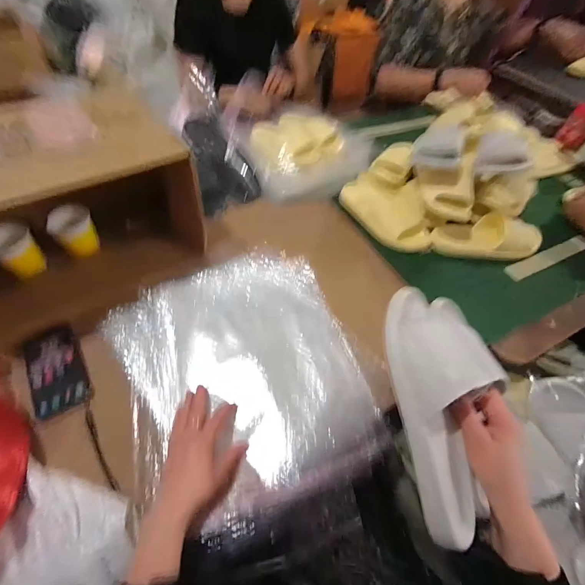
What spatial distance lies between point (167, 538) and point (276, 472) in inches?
5.84

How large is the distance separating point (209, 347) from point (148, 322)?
4.72 inches

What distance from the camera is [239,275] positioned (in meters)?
0.628

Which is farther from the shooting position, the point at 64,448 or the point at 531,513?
the point at 64,448

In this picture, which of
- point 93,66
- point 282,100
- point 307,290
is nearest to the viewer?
point 307,290

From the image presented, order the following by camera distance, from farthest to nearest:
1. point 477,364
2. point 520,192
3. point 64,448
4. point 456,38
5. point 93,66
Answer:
point 93,66
point 456,38
point 520,192
point 64,448
point 477,364

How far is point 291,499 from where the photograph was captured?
1.369ft

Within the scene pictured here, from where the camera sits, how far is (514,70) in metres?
1.355

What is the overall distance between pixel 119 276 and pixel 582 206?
1138 millimetres

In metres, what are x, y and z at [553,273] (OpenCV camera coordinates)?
(0.611, -0.045, 0.714)

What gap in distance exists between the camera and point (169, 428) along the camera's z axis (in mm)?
453

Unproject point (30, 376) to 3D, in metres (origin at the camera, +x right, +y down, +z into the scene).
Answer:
(-0.415, 0.134, 0.478)

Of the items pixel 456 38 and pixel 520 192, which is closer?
pixel 520 192

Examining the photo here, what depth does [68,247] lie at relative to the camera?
61.9 cm

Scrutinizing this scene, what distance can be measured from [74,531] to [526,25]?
2096 millimetres

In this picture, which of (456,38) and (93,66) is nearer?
(456,38)

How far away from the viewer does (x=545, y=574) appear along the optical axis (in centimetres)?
31.1

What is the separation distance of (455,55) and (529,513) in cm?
159.6

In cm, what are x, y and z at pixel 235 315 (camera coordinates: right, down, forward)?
(-11.0, 4.5, 58.2)

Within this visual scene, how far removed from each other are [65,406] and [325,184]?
75.7 cm

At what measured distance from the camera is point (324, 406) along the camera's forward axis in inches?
19.09

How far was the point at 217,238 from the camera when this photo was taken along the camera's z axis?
747 mm

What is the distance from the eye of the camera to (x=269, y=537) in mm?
399
